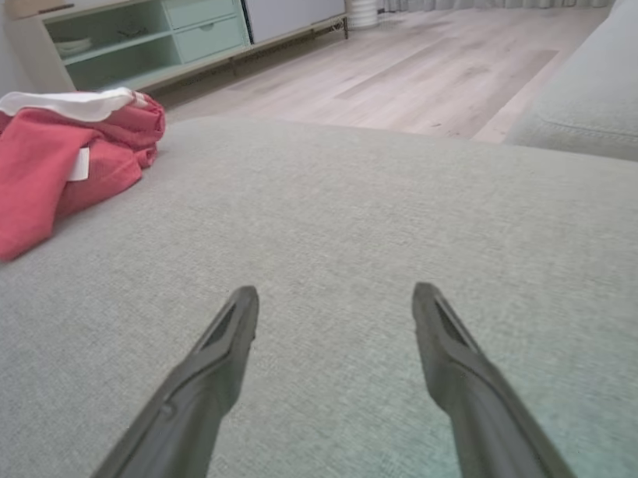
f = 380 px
<question>In this picture, how far from the camera is point (x=245, y=265) in centimeters?</question>
<answer>21.9</answer>
<question>For this image, is the low cabinet near (x=173, y=32) less than 400 centimetres away from the camera? Return a boolean.</question>
<answer>True</answer>
<question>how much further is point (x=597, y=43) than the garment near (x=41, y=166) from the cam
Give it in centimeters.</question>
<answer>33.2</answer>
<question>If I'm looking through this camera, how far away is point (x=239, y=18) in centimeters?</question>
<answer>214.4</answer>
<question>Which has the larger distance to the camera, point (x=390, y=378) or point (x=124, y=120)?</question>
<answer>point (x=124, y=120)</answer>
<question>How far is the low cabinet near (x=173, y=32) from the garment near (x=41, y=166) in centimeters?</question>
<answer>190.6</answer>
<question>Compute the norm of the vector from point (x=597, y=43) to point (x=245, y=265). Give it in centimeters.</question>
<answer>73.0</answer>
<question>Out of point (x=47, y=289) and point (x=624, y=451), which one is the farther away?</question>
<answer>point (x=47, y=289)</answer>
